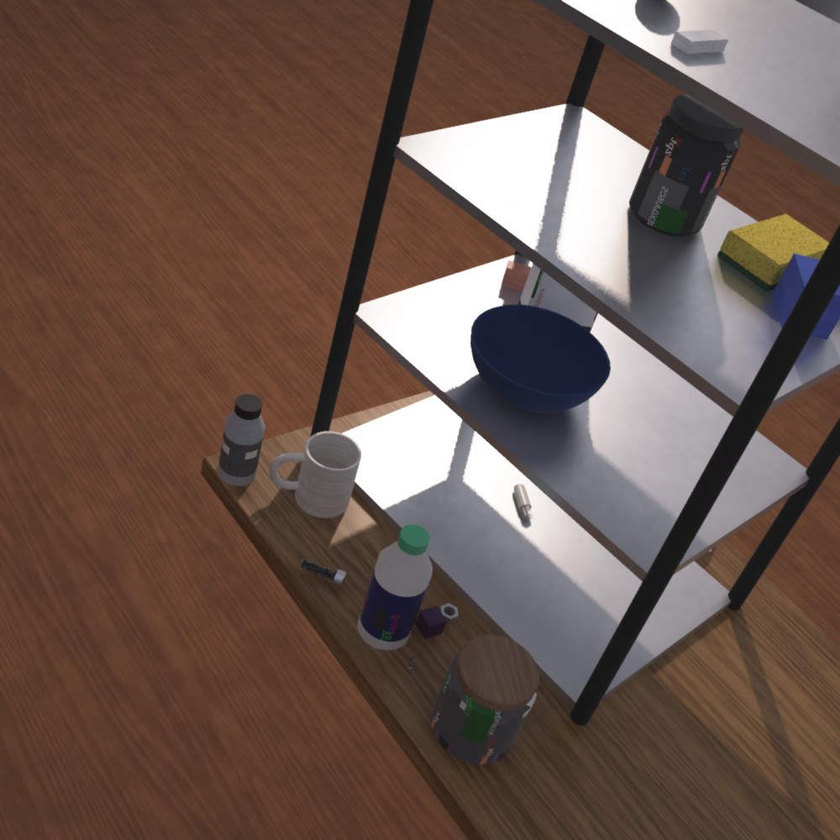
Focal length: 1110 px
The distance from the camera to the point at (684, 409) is 49.3 inches.
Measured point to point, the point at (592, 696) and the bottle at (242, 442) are 18.7 inches apart.
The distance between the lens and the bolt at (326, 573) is 48.3 inches.
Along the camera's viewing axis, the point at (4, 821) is 67.6 inches out.
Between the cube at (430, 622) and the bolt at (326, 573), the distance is 5.0 inches.
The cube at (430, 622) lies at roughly 47.1 inches from the camera.
